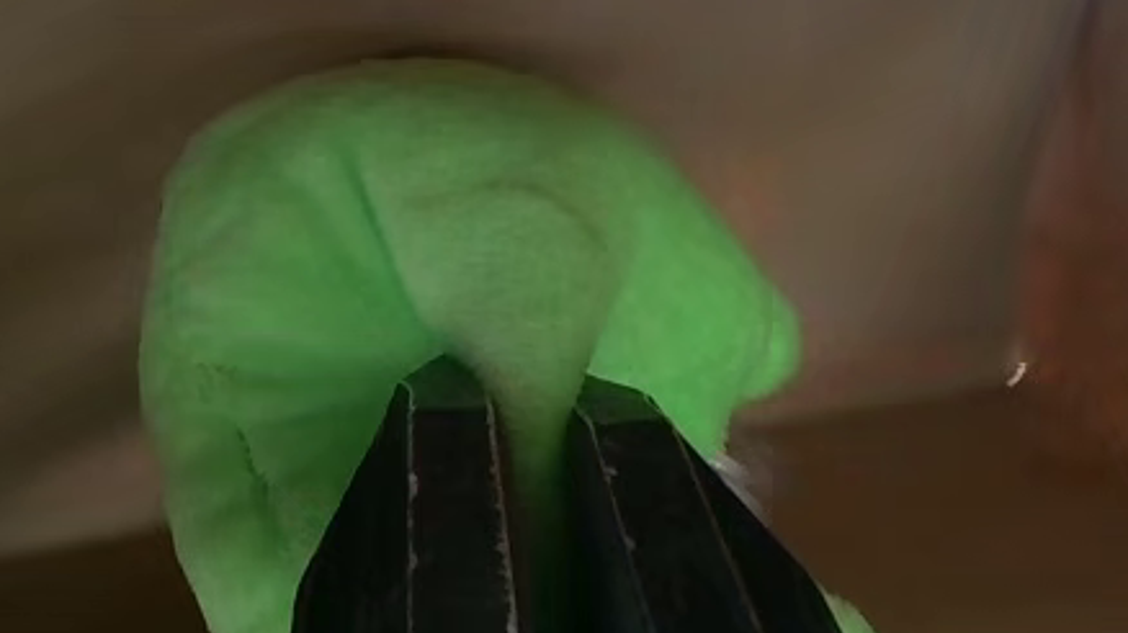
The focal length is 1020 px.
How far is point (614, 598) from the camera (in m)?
0.068
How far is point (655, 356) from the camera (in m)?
0.106
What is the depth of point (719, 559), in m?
0.068
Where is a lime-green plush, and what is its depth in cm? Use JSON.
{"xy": [382, 217], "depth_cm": 9.6}
